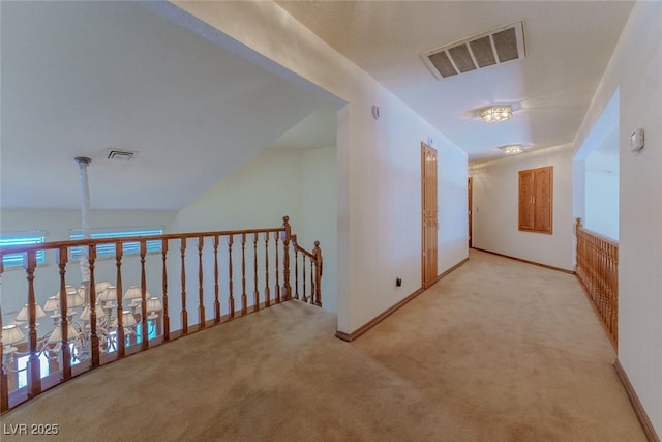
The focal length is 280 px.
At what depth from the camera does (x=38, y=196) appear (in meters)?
3.60

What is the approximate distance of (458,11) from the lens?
172 centimetres

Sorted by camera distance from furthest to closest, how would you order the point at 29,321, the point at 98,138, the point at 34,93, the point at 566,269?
1. the point at 566,269
2. the point at 98,138
3. the point at 34,93
4. the point at 29,321

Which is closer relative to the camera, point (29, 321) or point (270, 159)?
point (29, 321)

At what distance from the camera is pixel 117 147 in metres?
2.86

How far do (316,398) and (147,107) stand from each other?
104 inches

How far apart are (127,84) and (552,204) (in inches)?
260

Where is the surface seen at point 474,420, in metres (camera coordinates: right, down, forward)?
(0.74, 1.03, 1.46)

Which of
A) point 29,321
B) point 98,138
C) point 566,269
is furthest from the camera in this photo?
point 566,269

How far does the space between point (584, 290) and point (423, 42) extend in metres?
3.92

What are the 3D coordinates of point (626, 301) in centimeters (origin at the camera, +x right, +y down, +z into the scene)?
(184, 50, 176)

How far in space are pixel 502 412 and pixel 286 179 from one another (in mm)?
4771

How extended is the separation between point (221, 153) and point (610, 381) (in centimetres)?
402

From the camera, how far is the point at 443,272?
464 cm

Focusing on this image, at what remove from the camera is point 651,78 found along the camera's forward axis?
4.60 feet

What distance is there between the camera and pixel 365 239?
8.32ft

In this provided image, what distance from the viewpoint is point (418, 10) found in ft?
5.59

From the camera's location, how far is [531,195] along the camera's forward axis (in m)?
5.83

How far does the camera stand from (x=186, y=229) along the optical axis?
198 inches

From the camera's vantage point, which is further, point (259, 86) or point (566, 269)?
point (566, 269)

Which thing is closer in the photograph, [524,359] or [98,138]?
[524,359]

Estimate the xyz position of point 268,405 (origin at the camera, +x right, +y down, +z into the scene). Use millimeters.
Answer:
(-350, 1029, 1581)

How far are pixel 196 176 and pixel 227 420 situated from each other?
3225mm
